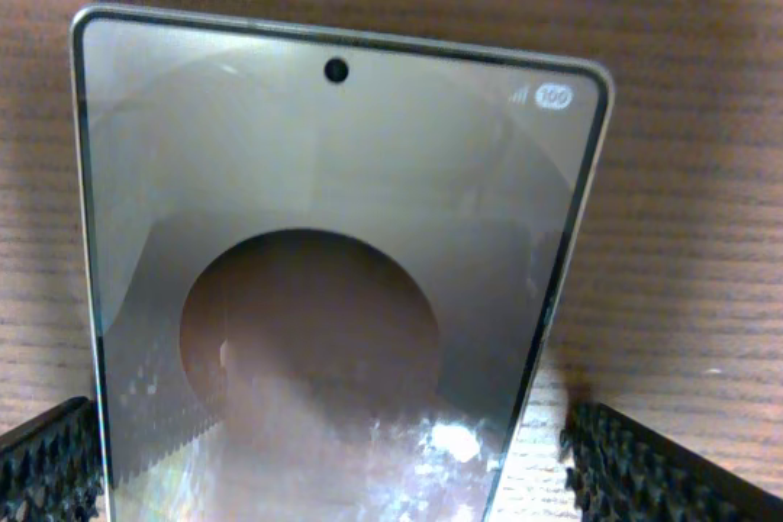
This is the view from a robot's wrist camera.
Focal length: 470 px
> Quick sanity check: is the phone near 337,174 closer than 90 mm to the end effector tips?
yes
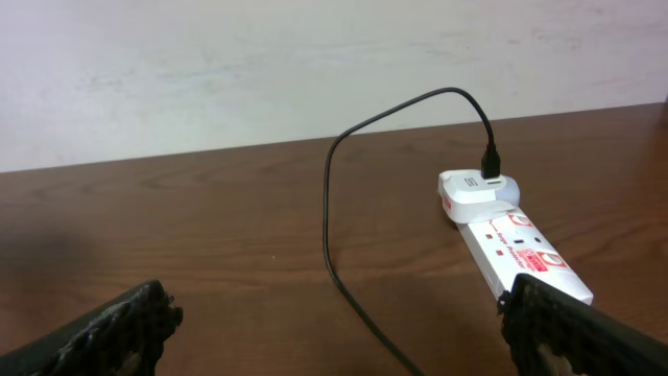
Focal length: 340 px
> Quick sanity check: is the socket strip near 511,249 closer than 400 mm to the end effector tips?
yes
